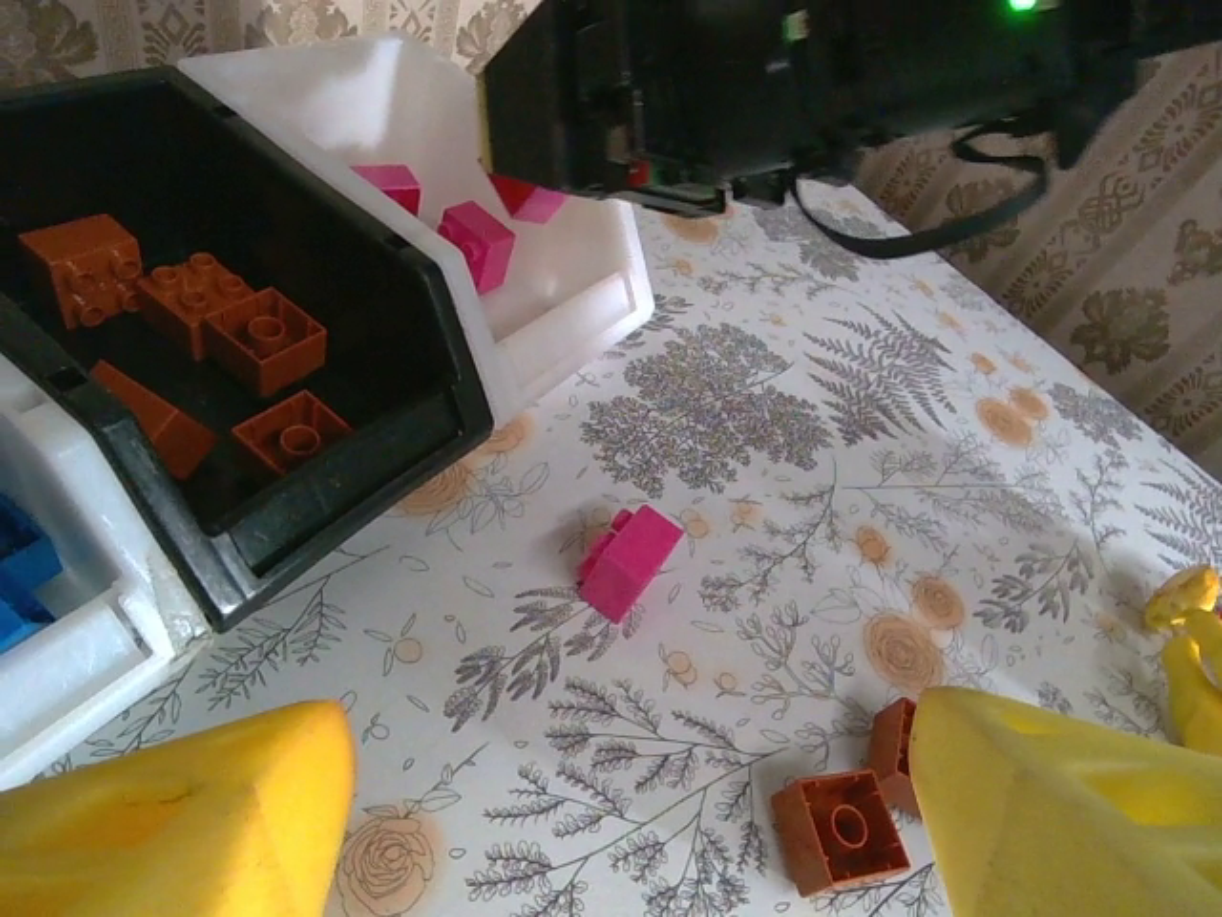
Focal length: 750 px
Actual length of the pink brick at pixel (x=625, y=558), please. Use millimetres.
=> 42 mm
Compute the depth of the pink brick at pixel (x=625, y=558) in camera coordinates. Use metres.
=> 0.265 m
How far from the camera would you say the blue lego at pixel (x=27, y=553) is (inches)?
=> 8.1 in
